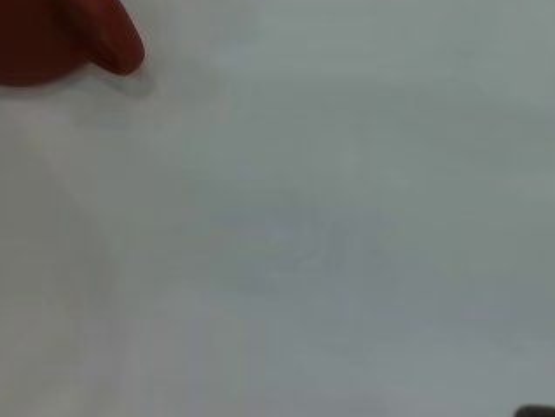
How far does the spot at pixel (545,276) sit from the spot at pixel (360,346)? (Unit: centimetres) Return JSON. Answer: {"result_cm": 9.8}
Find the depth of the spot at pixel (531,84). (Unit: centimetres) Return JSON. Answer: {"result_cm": 56.6}
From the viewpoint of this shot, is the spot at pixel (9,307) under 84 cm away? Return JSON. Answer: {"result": true}
